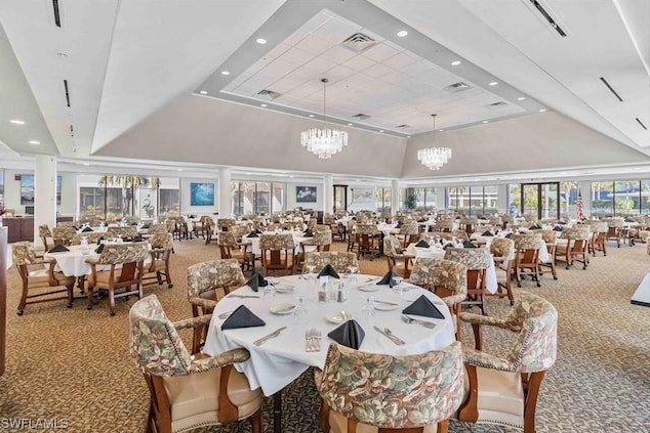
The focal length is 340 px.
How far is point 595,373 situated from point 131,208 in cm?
1817

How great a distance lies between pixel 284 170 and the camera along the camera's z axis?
13760 millimetres

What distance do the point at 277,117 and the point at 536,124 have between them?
27.3 feet

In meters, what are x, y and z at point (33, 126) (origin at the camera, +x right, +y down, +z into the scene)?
(-5.81, -1.80, 6.84)

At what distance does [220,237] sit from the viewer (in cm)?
670

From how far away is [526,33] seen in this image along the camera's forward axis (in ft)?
10.3

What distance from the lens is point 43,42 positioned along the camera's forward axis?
2.96 metres

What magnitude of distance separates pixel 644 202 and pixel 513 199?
5834 mm

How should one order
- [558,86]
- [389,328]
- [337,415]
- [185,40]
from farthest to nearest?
[558,86], [185,40], [389,328], [337,415]

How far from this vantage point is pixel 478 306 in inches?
201

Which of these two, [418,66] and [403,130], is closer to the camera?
[418,66]

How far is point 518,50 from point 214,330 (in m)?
4.09

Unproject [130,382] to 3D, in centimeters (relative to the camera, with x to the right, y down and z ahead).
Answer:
(-169, 145, 298)

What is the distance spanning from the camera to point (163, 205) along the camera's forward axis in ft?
57.0

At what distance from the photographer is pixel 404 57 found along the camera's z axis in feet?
21.1

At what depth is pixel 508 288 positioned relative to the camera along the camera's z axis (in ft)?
17.0

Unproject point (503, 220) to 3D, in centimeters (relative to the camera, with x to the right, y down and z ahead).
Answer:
(778, 18, 1487)

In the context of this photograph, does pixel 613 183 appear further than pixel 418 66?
Yes

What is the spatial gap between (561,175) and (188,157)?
1625 cm

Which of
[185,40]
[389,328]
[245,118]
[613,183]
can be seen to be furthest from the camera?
[613,183]

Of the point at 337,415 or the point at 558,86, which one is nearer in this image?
the point at 337,415

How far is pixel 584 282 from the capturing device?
6689mm

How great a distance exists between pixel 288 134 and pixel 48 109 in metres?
6.97
